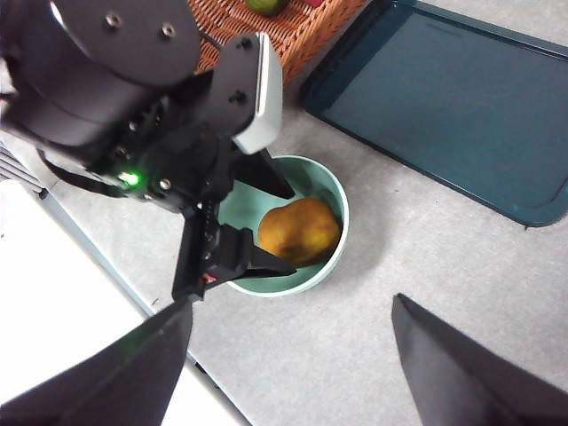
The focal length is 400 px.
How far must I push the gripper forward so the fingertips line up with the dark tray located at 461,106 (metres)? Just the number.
0.268
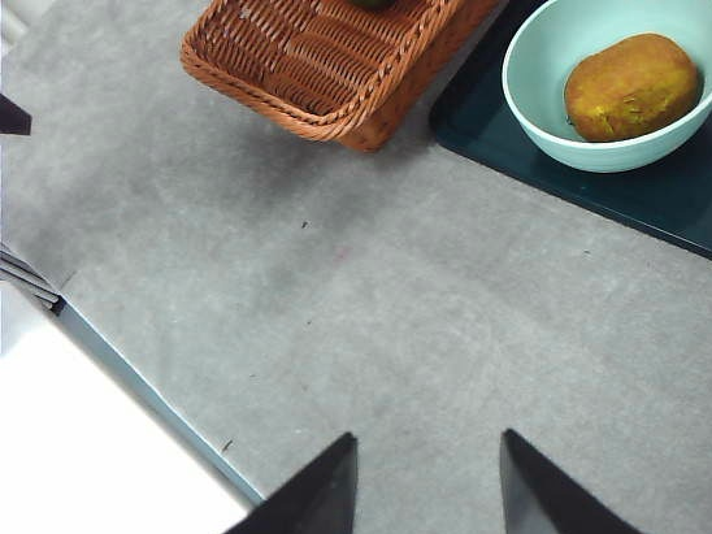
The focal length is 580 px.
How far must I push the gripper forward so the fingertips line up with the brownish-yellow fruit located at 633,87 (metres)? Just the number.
0.232
